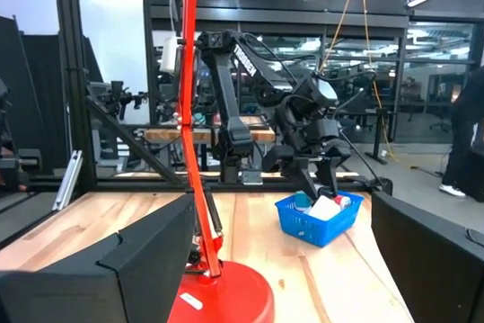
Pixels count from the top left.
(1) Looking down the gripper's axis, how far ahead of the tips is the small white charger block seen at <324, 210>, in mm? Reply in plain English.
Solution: Looking down the gripper's axis, the fingertips are behind the small white charger block seen at <324, 210> by 350 millimetres.
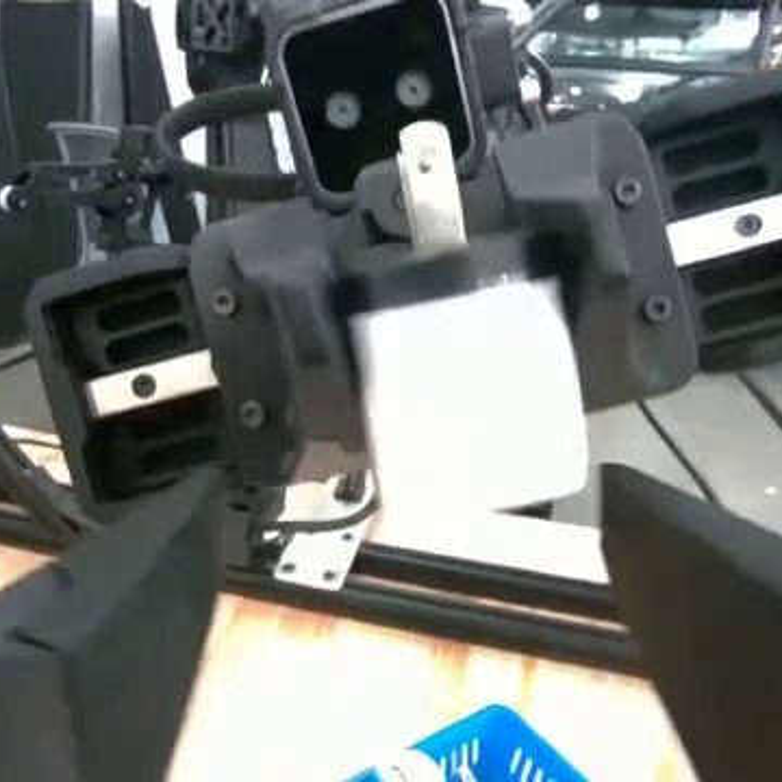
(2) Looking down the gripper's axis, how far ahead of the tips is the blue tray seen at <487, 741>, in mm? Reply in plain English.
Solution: Looking down the gripper's axis, the fingertips are behind the blue tray seen at <487, 741> by 164 millimetres.
